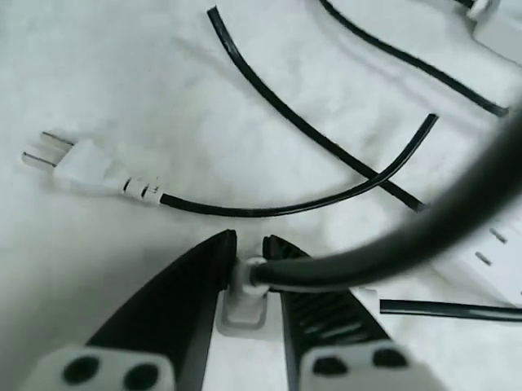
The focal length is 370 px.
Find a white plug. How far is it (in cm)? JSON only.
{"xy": [84, 169], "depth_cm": 14.8}
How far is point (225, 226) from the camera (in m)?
0.16
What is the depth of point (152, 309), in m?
0.09
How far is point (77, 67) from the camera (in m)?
0.17
